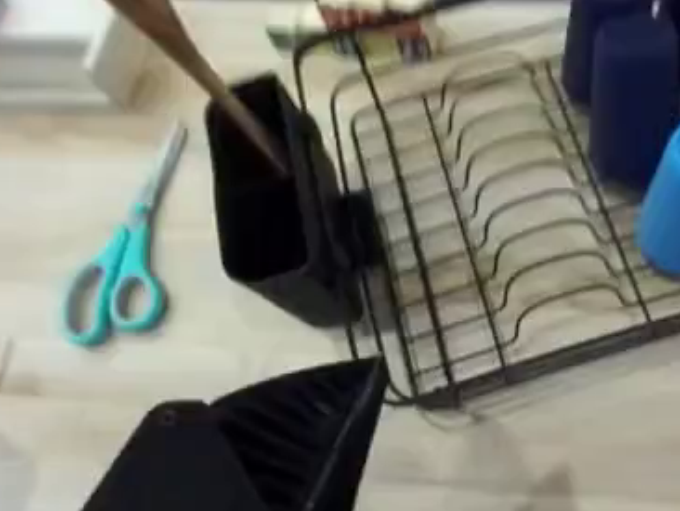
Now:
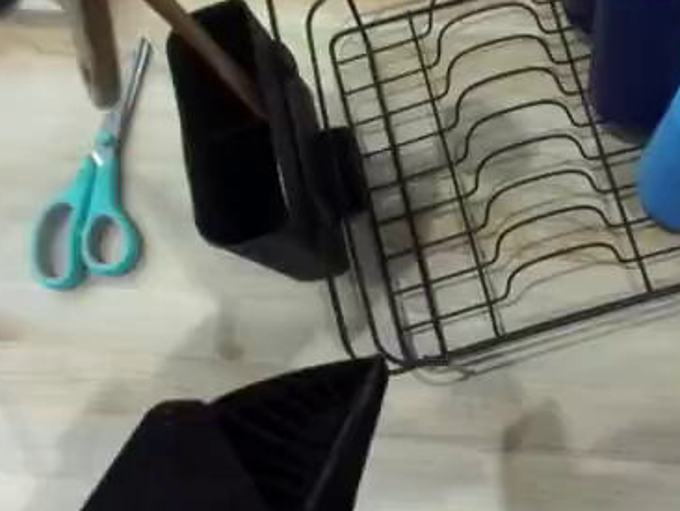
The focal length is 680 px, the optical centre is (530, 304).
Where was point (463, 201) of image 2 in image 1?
[473, 254]
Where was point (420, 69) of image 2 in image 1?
[433, 140]
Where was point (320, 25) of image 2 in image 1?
[343, 104]
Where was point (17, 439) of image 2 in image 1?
[32, 491]
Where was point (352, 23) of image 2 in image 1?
[371, 102]
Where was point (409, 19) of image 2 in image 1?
[424, 98]
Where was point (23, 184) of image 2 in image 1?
[59, 250]
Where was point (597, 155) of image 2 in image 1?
[598, 209]
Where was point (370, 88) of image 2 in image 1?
[386, 157]
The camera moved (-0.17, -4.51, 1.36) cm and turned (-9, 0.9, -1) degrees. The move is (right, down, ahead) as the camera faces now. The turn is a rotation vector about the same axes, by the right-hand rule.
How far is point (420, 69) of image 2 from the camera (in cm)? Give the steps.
Same point in image 1: (433, 140)
Lens distortion: small
Without the rotation = (433, 140) rotated by (9, -0.9, 1) degrees = (421, 19)
Shift in y = 19 - 69 = -50 px
Pixels from centre = 19 - 304 = -285 px
Depth = (focal length * move down - pixels from centre * move ahead) / shift = (680 * (-4.51) - (-285) * 1.36) / (-50) = (-3066.8 - (-387.6)) / (-50) = -2679.2 / (-50) = 53.6 cm
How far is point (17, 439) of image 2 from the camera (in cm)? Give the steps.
Same point in image 1: (32, 491)
Lens distortion: small
Without the rotation = (32, 491) rotated by (9, -0.9, 1) degrees = (28, 373)
Shift in y = 373 - 439 = -66 px
Pixels from centre = 373 - 304 = 69 px
Depth = (focal length * move down - pixels from centre * move ahead) / shift = (680 * (-4.51) - 69 * 1.36) / (-66) = (-3066.8 - 93.84) / (-66) = -3160.64 / (-66) = 47.9 cm
